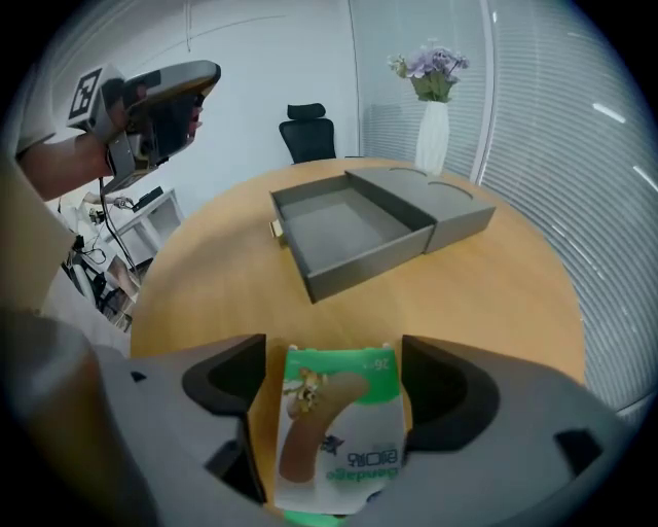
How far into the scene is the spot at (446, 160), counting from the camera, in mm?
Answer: Looking through the camera, the spot at (446, 160) is about 529 mm away.
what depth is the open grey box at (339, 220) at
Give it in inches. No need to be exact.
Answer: The distance from the camera to the open grey box at (339, 220) is 9 in.
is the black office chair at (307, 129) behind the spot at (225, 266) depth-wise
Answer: yes
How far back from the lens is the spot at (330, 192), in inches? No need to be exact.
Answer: The depth of the spot at (330, 192) is 12 in.
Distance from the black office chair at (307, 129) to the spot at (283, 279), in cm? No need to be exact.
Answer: The spot at (283, 279) and the black office chair at (307, 129) are 143 cm apart.
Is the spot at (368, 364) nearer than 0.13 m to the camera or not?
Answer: yes
